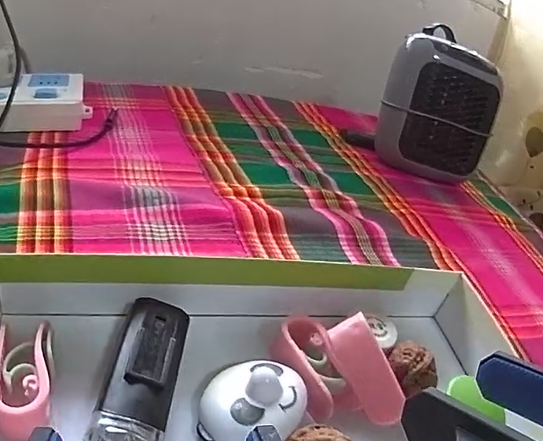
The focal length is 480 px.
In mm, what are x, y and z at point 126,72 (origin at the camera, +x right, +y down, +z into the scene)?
(-161, -179, 535)

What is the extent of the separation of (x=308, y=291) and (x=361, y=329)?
0.135 feet

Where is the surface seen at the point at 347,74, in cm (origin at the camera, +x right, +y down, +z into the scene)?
(11.0, -20.0, 64.1)

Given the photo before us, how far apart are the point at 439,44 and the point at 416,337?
276 millimetres

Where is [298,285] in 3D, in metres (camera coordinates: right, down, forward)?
(0.013, 0.030, 0.226)

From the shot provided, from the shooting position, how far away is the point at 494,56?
695 millimetres

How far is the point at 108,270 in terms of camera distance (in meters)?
0.190

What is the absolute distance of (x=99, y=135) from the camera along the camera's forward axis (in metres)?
0.352

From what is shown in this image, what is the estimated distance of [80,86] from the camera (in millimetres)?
367

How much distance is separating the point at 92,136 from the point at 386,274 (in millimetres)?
242

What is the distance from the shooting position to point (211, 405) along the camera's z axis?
167mm

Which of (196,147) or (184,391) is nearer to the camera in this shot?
(184,391)

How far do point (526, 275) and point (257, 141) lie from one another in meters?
0.256

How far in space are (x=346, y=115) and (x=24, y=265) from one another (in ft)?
1.448

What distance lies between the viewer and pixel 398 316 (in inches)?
10.35

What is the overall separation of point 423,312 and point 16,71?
0.331 m

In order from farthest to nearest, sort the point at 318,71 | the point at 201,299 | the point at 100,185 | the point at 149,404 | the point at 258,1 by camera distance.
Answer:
the point at 318,71 → the point at 258,1 → the point at 100,185 → the point at 201,299 → the point at 149,404

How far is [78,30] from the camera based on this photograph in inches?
19.24

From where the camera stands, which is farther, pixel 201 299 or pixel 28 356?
pixel 201 299

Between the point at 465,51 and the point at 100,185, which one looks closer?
the point at 100,185

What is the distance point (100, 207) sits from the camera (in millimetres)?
271

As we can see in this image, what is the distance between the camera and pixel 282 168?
15.03 inches

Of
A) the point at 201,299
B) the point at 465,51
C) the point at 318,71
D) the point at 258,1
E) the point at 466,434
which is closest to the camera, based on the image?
the point at 466,434
